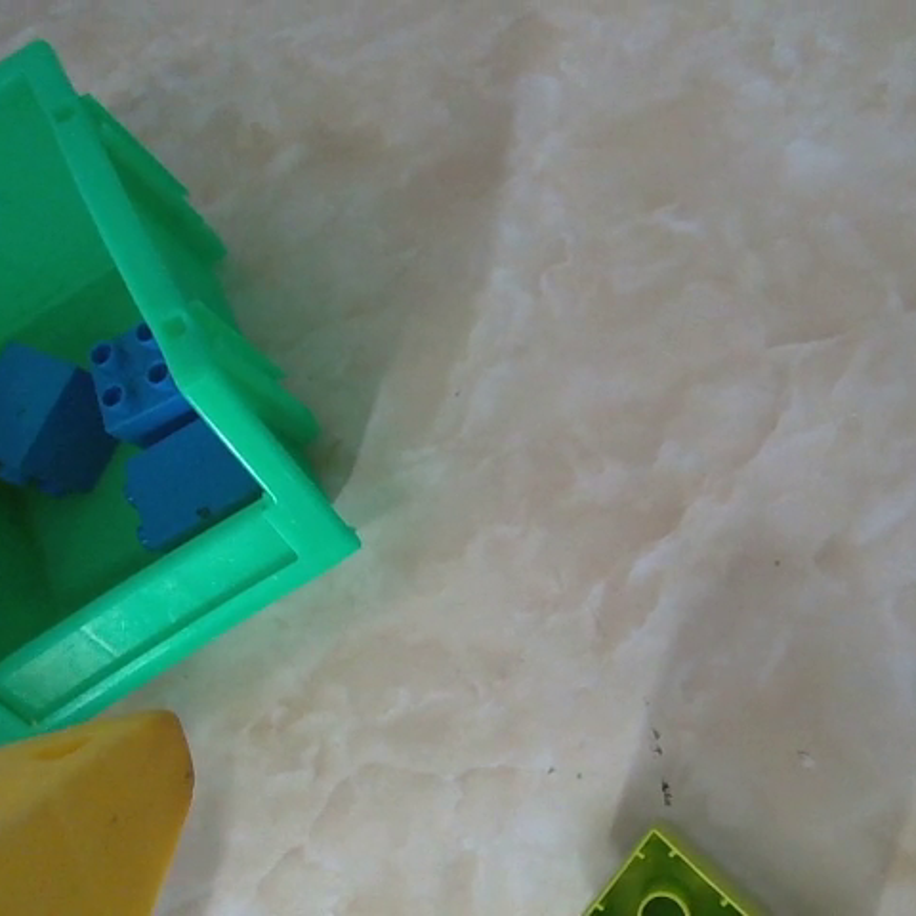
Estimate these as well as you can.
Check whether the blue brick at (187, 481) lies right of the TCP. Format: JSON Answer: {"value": false}
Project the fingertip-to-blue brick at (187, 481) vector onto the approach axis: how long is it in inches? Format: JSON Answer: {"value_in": 5.3}
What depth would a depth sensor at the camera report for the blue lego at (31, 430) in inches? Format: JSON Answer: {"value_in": 9.5}
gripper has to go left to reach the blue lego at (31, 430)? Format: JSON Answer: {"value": true}
